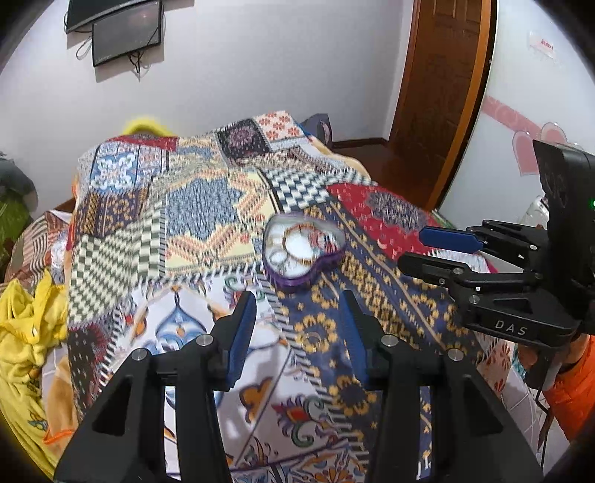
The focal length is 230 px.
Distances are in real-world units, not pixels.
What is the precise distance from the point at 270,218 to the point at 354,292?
13.5cm

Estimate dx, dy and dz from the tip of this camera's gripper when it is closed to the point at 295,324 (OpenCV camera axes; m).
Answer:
(-0.003, 0.050, 0.088)

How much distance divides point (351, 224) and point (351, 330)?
247mm

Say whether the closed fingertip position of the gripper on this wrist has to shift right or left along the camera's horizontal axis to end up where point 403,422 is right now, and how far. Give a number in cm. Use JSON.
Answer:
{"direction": "right", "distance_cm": 2.7}

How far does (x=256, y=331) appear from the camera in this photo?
0.661 feet

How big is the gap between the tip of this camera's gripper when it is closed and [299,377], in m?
0.087

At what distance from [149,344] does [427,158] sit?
210.7 cm

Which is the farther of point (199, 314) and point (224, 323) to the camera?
point (199, 314)

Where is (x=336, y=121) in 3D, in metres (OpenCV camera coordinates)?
(0.313, -0.977, 1.690)

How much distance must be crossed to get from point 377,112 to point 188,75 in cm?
164.3

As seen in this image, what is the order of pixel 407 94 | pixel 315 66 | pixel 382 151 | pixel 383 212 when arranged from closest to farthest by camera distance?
pixel 383 212 → pixel 315 66 → pixel 407 94 → pixel 382 151

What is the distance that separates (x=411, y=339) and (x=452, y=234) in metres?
0.118

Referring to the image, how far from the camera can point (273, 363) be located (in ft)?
0.560

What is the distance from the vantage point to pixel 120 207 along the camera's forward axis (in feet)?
1.223

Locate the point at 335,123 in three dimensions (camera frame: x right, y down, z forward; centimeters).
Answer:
(30.3, -95.5, 169.8)

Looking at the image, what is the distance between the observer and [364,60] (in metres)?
1.355

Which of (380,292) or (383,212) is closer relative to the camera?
(380,292)

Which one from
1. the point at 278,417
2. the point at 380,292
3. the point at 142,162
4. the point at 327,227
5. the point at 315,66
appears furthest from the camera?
the point at 315,66

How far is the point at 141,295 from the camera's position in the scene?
0.197 meters

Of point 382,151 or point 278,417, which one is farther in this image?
point 382,151

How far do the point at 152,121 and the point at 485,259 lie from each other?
1.539 metres

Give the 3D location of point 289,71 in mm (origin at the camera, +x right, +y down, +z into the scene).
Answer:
(-56, -1112, 1212)

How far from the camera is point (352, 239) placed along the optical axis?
0.999 ft

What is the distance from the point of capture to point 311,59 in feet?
3.938

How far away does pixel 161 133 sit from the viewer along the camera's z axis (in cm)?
107.5

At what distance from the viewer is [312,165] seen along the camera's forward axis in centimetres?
53.8

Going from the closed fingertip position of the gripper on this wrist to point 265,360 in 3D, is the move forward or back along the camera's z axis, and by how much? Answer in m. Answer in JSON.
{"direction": "forward", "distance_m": 0.042}
